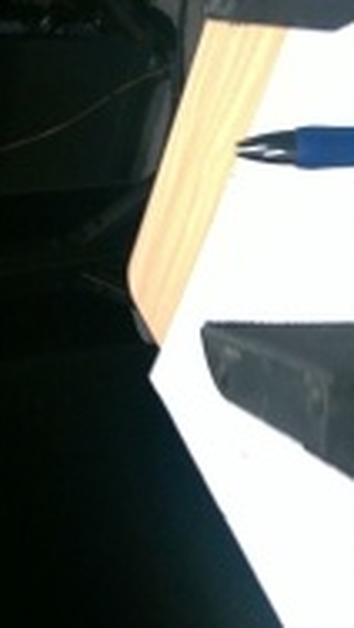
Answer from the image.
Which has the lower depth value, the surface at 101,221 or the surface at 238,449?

The surface at 238,449, I think.

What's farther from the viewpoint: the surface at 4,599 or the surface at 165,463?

I think the surface at 165,463.

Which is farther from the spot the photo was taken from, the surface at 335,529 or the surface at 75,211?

The farther one is the surface at 75,211.

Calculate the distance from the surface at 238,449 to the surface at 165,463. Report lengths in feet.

Just about 3.1 feet.

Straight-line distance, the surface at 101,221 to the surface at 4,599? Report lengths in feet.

Just about 2.4 feet.

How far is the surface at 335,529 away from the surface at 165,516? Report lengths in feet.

Approximately 3.1 feet.

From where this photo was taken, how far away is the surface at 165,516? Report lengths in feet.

Approximately 4.3 feet.

